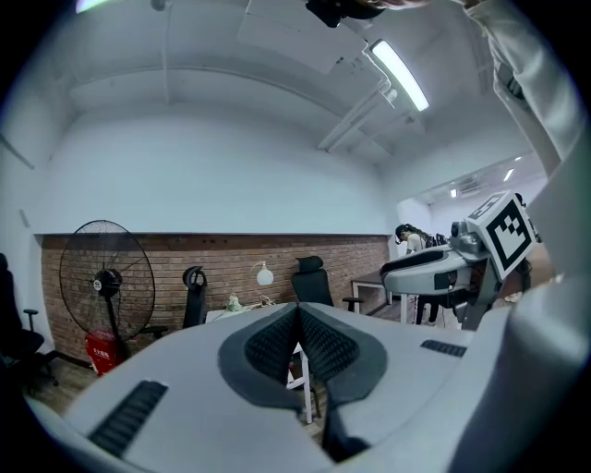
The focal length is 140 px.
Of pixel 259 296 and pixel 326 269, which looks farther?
pixel 326 269

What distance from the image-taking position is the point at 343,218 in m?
1.931

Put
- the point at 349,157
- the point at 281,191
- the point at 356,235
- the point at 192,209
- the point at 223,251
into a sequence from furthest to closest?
the point at 349,157 → the point at 356,235 → the point at 281,191 → the point at 223,251 → the point at 192,209

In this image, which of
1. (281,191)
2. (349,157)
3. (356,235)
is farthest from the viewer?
(349,157)

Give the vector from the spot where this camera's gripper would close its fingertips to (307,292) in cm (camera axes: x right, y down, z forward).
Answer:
(7.8, 50.7, 121.9)

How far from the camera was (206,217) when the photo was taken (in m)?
1.070

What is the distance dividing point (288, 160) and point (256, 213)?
0.848 meters

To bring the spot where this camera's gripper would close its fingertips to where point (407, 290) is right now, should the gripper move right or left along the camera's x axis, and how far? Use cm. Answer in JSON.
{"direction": "right", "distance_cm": 11.5}

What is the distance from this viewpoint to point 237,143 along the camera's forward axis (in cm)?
130.7

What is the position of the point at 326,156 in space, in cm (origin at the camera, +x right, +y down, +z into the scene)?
(44.2, -126.2, 200.1)

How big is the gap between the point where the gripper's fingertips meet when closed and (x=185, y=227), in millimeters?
1288

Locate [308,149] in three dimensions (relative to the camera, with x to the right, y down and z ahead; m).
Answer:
(0.152, -1.275, 1.836)

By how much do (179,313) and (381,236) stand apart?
338.5cm

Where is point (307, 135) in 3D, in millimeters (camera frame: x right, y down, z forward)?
(133, -1571, 1882)

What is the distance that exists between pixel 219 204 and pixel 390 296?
3287mm

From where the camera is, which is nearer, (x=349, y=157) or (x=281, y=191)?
(x=281, y=191)

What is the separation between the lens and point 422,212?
3272 millimetres

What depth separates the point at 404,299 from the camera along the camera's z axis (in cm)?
133.3

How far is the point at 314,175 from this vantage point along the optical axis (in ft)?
5.854

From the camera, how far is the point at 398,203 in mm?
2669

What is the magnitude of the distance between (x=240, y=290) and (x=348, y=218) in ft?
5.552

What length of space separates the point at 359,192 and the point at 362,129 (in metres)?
1.139

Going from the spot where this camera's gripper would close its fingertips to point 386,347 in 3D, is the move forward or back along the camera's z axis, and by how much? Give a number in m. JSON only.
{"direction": "back", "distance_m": 0.066}

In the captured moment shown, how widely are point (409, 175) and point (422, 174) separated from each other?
0.912ft

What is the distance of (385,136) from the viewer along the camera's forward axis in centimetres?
219.5

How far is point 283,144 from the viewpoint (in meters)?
1.613
